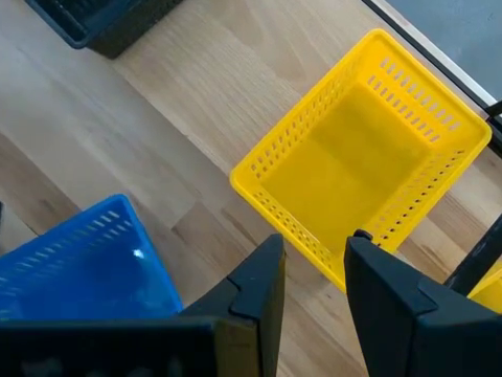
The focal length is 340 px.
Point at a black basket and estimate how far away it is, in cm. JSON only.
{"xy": [103, 25], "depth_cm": 24.0}
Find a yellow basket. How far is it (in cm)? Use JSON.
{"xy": [354, 167], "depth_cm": 29.9}
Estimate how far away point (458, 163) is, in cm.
23.8
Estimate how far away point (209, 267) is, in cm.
31.7
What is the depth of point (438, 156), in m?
0.277
